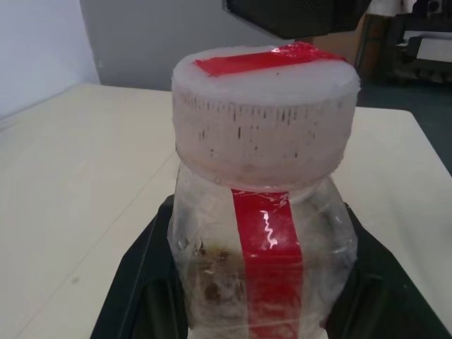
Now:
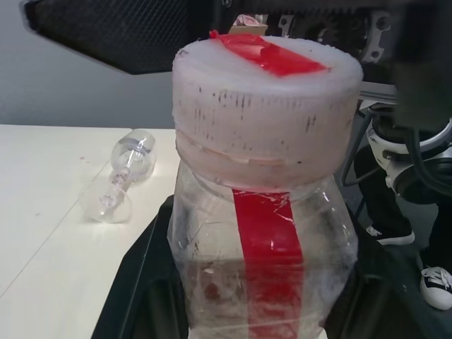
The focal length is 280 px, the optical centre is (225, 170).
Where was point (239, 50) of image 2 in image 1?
moved
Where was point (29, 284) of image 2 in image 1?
[123, 223]
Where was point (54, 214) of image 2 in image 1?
[144, 167]
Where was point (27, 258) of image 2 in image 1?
[122, 201]
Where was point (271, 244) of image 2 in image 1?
moved
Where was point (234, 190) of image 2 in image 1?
moved
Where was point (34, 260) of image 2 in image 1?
[127, 203]
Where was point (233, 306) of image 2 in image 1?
moved
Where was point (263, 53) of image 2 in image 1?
moved
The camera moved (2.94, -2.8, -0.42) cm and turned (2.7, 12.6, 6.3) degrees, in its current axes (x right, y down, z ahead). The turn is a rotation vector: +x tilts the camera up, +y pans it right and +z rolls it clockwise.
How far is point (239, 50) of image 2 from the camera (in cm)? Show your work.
In image 1: it moved, so can't triangulate
Depth ~ 6.5 cm
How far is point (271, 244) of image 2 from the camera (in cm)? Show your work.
In image 1: it moved, so can't triangulate
Depth ~ 5.7 cm
